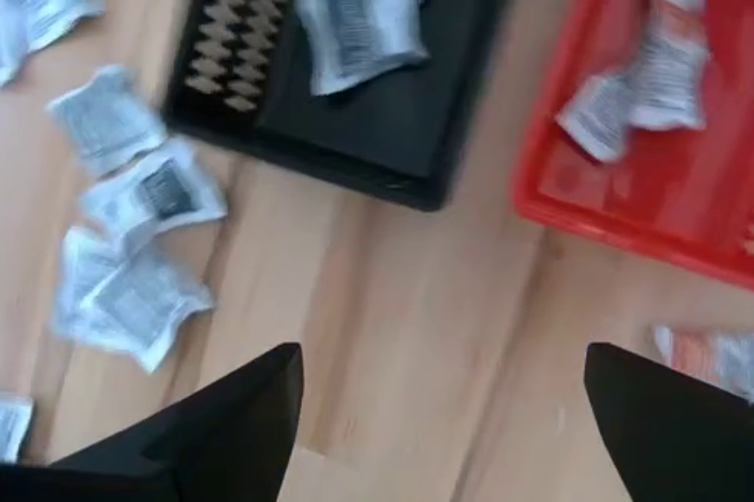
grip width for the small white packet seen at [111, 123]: 4 centimeters.
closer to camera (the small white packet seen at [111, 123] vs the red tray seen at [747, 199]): The red tray.
